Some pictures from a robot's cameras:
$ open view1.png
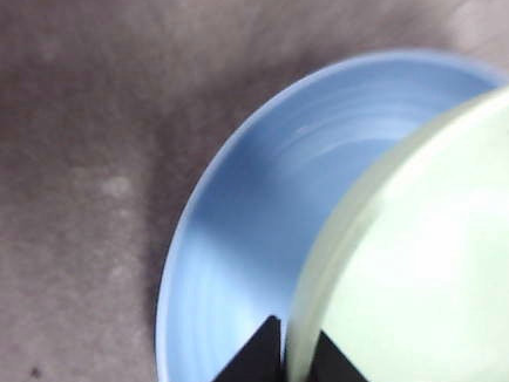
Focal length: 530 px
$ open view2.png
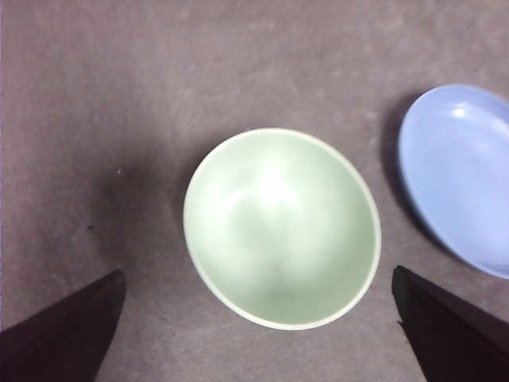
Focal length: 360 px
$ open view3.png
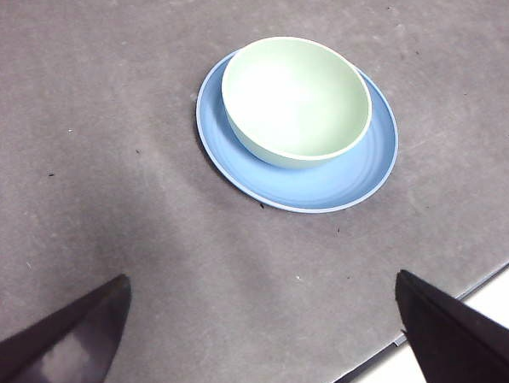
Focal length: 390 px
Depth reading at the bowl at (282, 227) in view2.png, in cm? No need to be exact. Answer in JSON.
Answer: {"estimate_cm": 29}
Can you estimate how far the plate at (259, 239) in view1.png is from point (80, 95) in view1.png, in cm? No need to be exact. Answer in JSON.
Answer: {"estimate_cm": 8}
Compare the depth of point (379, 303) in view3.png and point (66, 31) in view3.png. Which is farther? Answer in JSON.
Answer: {"estimate": "point (66, 31) in view3.png"}
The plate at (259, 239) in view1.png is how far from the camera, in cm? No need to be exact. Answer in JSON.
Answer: {"estimate_cm": 21}
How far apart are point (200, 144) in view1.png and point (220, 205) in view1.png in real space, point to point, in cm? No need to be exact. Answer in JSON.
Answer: {"estimate_cm": 3}
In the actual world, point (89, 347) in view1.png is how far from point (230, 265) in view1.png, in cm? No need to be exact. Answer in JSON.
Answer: {"estimate_cm": 6}
